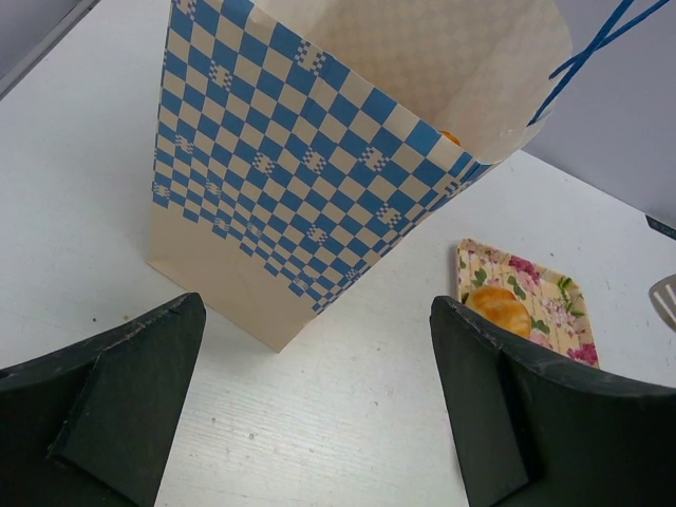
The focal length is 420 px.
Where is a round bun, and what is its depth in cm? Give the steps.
Position in the image: (493, 303)
Edge pixels: (474, 290), (530, 325)
Size in the image = √((530 - 474)² + (325 - 290)²) = 66 px
Real size ≈ 7.0 cm
Distance from the camera = focal length · real size / size in the image = 420 · 7.0 / 66 = 44.5 cm
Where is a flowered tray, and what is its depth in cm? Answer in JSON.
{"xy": [552, 298], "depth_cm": 57.2}
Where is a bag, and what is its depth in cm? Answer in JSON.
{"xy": [303, 155], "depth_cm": 20.8}
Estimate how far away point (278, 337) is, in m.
0.364
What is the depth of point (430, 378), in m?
0.437
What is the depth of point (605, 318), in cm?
60.0
